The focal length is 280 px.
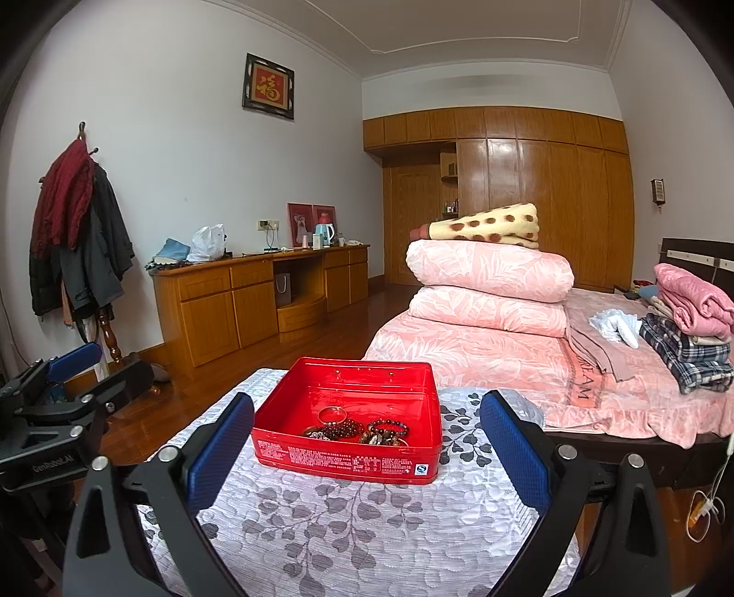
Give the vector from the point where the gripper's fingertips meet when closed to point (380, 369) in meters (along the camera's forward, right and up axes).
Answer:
(0.388, 0.025, -0.069)

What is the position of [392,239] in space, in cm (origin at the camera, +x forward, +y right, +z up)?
(431.7, 40.0, 115.5)

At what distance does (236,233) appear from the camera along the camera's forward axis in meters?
2.12

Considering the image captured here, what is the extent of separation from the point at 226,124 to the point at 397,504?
263.0cm

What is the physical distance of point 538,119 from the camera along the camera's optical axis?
2351 millimetres

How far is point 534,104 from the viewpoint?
232.0 cm

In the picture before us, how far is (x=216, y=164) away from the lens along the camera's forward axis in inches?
70.96

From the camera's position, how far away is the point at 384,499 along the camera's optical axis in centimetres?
28.6

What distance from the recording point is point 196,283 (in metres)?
1.44

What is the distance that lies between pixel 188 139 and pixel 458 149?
9.828ft

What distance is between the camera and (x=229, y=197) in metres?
1.99

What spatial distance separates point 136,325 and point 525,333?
221.2 cm

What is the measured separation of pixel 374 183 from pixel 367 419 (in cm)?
411.9

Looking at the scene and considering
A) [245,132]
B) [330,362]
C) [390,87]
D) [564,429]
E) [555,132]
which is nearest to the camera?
[330,362]

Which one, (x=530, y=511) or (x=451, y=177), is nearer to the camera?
(x=530, y=511)

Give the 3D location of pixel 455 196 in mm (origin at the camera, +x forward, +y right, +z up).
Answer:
(3441, 1194, 1565)

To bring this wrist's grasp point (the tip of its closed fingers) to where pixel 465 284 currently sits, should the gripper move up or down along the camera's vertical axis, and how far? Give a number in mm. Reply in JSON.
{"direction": "up", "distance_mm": 139}

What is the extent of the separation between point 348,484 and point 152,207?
6.706 feet

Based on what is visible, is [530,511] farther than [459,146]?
No

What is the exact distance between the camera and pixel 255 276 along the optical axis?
6.004 ft

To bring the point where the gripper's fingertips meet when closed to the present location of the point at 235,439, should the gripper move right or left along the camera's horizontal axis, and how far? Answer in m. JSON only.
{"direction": "left", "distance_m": 0.048}

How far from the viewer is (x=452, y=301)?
102.5 centimetres

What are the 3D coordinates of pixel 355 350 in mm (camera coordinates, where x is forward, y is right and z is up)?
(1947, -80, -258)

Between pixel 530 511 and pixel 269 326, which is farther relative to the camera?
pixel 269 326

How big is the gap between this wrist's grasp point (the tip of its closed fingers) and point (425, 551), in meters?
0.23

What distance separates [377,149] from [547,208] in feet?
8.01

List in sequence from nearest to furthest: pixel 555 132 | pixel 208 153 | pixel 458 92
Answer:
pixel 208 153 < pixel 555 132 < pixel 458 92
